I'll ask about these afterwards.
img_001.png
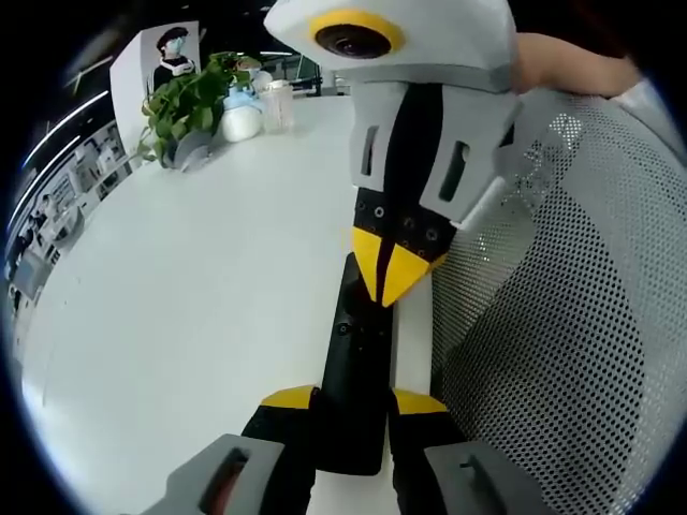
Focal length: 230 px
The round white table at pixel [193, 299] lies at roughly 169 millimeters from the camera.
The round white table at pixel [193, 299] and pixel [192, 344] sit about 46 millimeters from each other.
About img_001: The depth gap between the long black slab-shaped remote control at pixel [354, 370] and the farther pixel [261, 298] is 44 millimeters.
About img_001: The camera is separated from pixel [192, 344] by 142 millimeters.
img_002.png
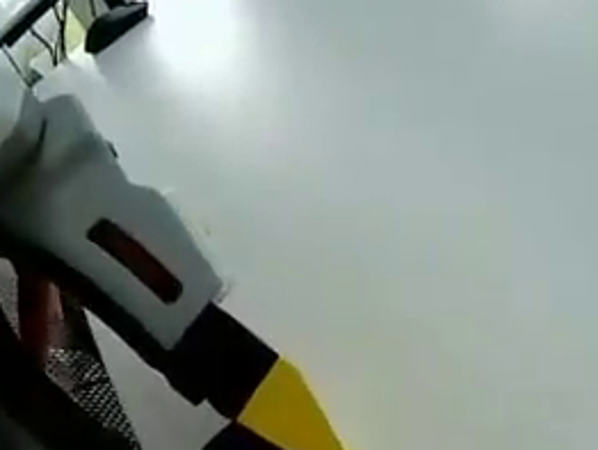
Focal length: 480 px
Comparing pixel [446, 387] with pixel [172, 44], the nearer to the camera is pixel [446, 387].
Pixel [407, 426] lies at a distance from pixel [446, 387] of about 19 millimeters.
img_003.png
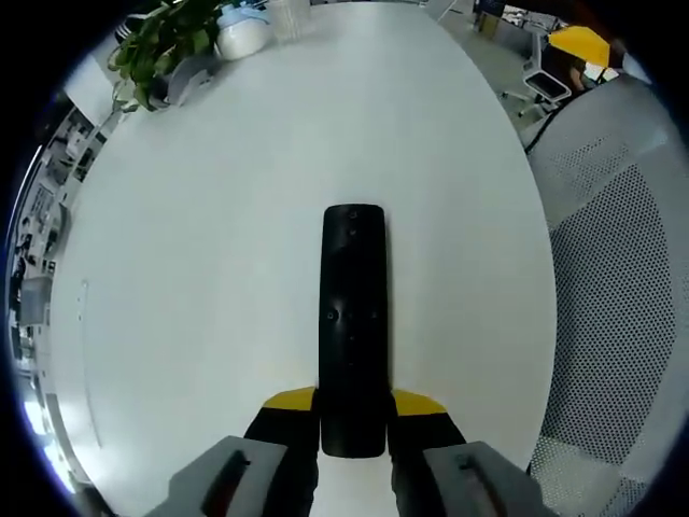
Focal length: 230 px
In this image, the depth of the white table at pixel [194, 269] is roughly 152 millimeters.
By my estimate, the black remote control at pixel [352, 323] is 114 millimeters from the camera.
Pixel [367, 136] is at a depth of 172 millimeters.
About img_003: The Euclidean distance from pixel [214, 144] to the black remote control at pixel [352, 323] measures 241 millimeters.
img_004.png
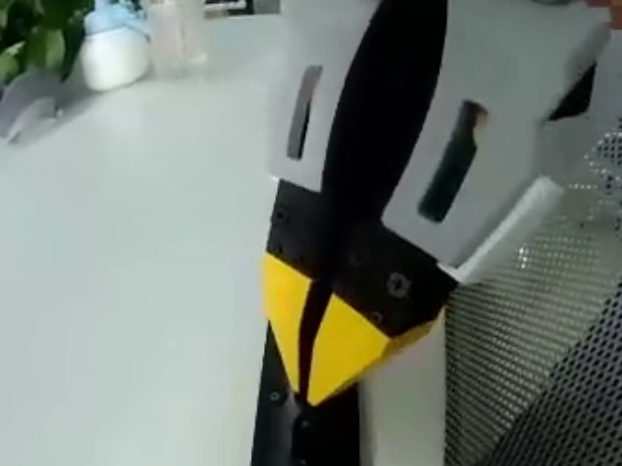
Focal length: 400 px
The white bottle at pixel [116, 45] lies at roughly 472 millimeters from the camera.
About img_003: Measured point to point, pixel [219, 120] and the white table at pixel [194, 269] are 202 millimeters apart.
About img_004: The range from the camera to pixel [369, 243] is 106 millimeters.
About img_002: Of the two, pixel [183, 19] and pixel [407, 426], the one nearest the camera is pixel [407, 426].
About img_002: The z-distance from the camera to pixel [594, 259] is 155 millimeters.
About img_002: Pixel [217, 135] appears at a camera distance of 300 millimeters.
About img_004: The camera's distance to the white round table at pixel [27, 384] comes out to 149 millimeters.
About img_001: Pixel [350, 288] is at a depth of 170 millimeters.
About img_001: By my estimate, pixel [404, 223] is 120 millimeters from the camera.
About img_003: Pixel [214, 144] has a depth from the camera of 185 millimeters.
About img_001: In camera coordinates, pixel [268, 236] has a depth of 219 millimeters.
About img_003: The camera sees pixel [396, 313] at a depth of 139 millimeters.
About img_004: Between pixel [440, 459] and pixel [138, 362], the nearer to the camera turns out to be pixel [440, 459].
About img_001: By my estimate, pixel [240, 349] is 144 millimeters from the camera.
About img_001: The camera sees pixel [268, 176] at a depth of 307 millimeters.
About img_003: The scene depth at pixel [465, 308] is 137 millimeters.
